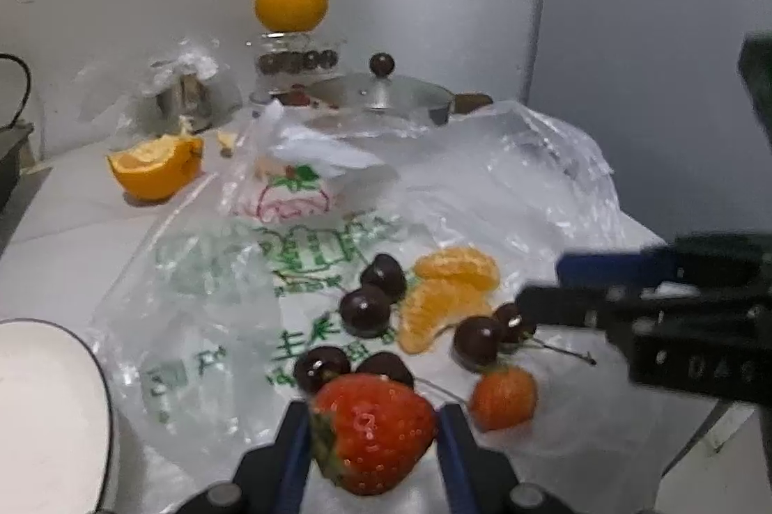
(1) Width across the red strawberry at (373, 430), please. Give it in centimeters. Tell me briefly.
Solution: In reality, the red strawberry at (373, 430) is 3.1 cm wide.
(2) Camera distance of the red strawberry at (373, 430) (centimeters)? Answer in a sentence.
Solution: Along the camera's viewing axis, the red strawberry at (373, 430) is 10.0 cm out.
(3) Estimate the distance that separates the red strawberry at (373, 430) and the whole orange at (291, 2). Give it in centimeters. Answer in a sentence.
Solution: A string stretched from the red strawberry at (373, 430) to the whole orange at (291, 2) would measure 52.3 cm.
